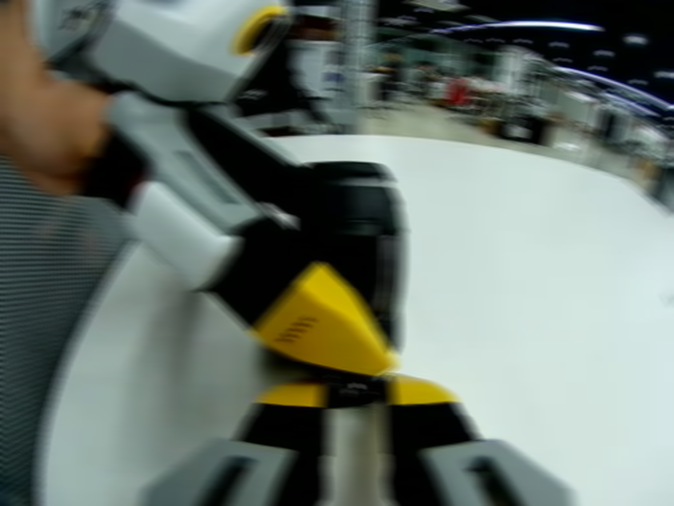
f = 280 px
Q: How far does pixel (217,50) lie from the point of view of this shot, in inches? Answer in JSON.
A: {"value_in": 2.9}
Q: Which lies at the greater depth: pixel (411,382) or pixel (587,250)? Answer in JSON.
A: {"value": "pixel (587,250)"}
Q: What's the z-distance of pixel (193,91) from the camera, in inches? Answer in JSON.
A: {"value_in": 3.4}
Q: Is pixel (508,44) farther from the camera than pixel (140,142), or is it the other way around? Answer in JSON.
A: {"value": "pixel (508,44)"}
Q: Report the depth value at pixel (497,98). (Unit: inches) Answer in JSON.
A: {"value_in": 134.6}
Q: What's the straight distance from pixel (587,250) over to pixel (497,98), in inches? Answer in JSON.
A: {"value_in": 182.2}
